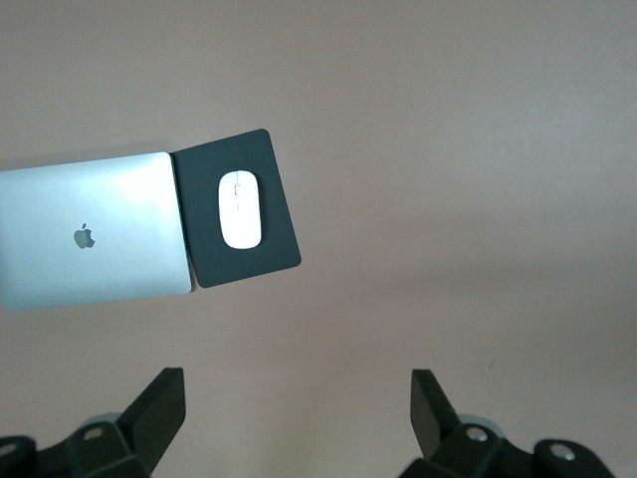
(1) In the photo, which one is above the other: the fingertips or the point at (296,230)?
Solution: The point at (296,230) appears above the fingertips in the photo.
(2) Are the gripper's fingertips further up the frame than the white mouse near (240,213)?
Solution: No.
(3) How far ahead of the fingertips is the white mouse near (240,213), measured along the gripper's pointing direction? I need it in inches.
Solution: About 15.7 inches along the axis.
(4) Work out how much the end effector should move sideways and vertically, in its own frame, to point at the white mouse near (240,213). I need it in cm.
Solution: The gripper should go 10.7 centimeters left and 7.0 centimeters up.
